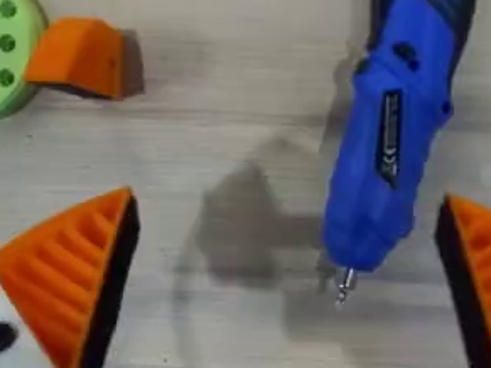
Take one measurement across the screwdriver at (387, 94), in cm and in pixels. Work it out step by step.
Real span: about 5.4 cm
Edges: (352, 86), (451, 109)
Span in the image = sqrt((451 - 352)^2 + (109 - 86)^2) = 102 px
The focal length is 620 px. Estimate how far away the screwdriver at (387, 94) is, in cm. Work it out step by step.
Depth = focal length * real span / span in the image = 620 * 5.4 / 102 = 32.8 cm
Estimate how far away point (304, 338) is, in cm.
36.3
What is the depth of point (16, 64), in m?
0.343
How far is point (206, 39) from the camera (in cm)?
36.0
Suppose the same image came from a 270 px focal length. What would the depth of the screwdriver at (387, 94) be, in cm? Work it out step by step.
Depth = focal length * real span / span in the image = 270 * 5.4 / 102 = 14.3 cm
